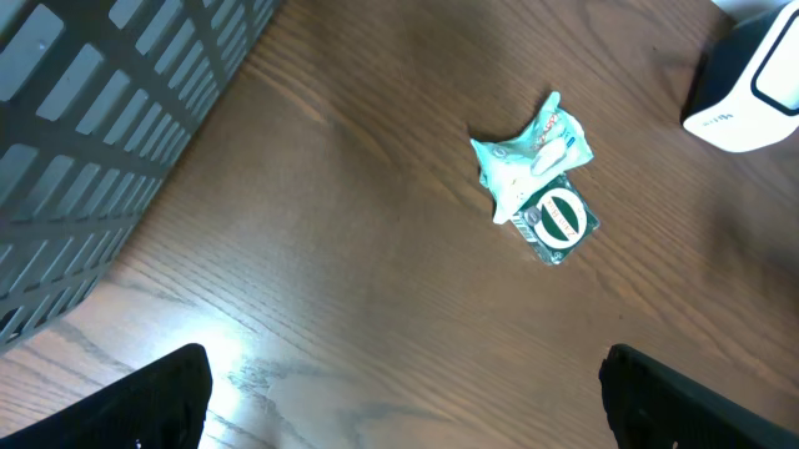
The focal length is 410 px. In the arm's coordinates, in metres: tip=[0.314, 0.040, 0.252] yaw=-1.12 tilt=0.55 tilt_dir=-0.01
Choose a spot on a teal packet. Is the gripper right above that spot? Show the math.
Teal packet: pixel (556, 220)
Spot straight below the gripper: (320, 273)
Error right in the image ≈ 0.211 m
Error up in the image ≈ 0.050 m
Image right, in the arm's axes = (cos(yaw), sin(yaw)) = (cos(-1.12), sin(-1.12)) = (0.436, -0.900)
Image up, in the arm's axes = (-sin(yaw), cos(yaw)) = (0.900, 0.436)
Move = error right · image right + error up · image up = 0.211 · (0.436, -0.900) + 0.050 · (0.900, 0.436) = (0.137, -0.168) m
Target = tip + move = (0.314, 0.040) + (0.137, -0.168) = (0.451, -0.128) m
Length of the move = √(0.137² + (-0.168)²) = 0.217 m
Lined up (within 0.02 m)? 0.217 ≥ 0.02, so no
